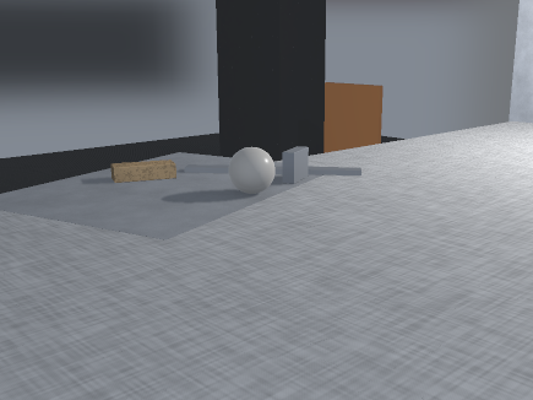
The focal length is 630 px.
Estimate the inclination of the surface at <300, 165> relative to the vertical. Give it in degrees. 0 deg
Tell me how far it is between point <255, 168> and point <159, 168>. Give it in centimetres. 20.1 cm
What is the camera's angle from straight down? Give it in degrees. 76 deg
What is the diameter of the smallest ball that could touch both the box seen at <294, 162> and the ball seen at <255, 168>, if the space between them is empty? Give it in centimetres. 4.7 cm
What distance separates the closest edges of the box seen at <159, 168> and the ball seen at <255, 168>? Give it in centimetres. 12.9 cm
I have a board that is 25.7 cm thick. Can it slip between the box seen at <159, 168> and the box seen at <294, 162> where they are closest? nope
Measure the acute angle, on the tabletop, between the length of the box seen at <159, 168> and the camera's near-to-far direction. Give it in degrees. 70 deg
